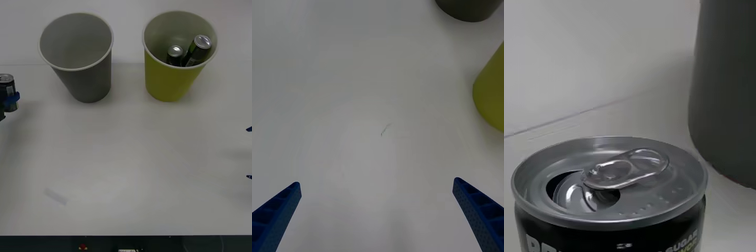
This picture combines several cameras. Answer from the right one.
Need depth of the spot at (632, 88) from the camera.
38 centimeters
The spot at (708, 105) vs the spot at (689, 71): is the first one nearer the camera? Write 1 for yes and 0 for no.
1
If I drew a straight line from the spot at (708, 105) to the spot at (750, 216), how long would it be?
10 centimeters
From this vantage point, how far off is the spot at (750, 216)?
28 centimeters
distance camera the spot at (656, 74)
39 centimeters
Guess how far the spot at (514, 59) is from the lens.
41 centimeters
Find out if the spot at (692, 40) is farther than 33 centimeters from the camera
Write 1 for yes and 0 for no.
1
